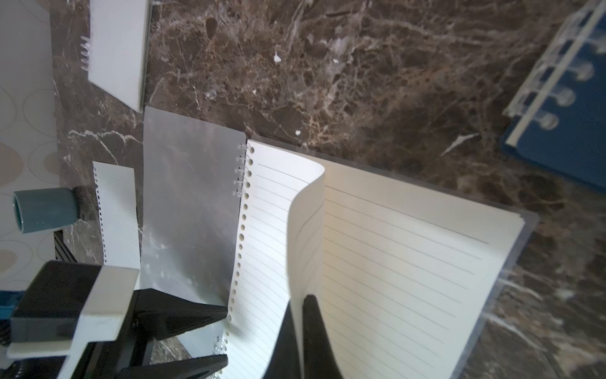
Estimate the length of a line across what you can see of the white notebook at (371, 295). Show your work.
True size ≈ 18.9 cm
Opposite edges: (235, 259), (476, 323)
Size in pixels = sqrt((476 - 235)^2 + (323 - 259)^2) = 249 px
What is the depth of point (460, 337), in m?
0.124
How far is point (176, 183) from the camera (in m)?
0.252
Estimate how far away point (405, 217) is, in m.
0.132
